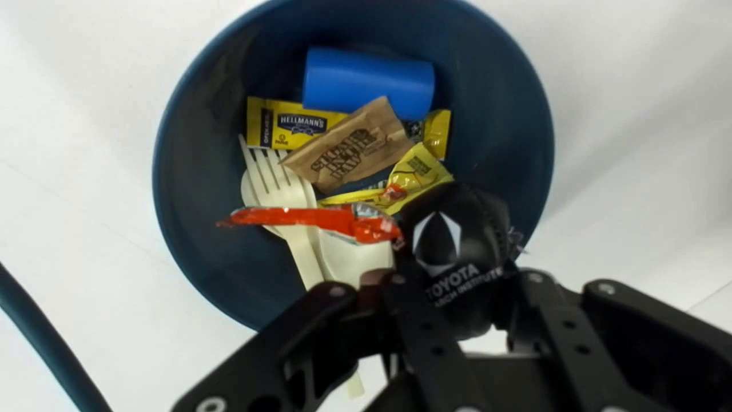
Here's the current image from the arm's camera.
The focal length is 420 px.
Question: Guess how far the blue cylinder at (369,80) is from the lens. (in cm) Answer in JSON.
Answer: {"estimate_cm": 19.1}

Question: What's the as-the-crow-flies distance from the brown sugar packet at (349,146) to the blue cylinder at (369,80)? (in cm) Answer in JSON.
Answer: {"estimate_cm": 3.3}

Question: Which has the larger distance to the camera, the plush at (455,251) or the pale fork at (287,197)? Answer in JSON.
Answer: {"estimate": "pale fork"}

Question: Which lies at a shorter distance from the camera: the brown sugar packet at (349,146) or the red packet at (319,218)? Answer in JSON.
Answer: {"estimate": "red packet"}

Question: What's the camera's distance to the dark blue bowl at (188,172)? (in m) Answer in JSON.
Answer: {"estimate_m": 0.179}

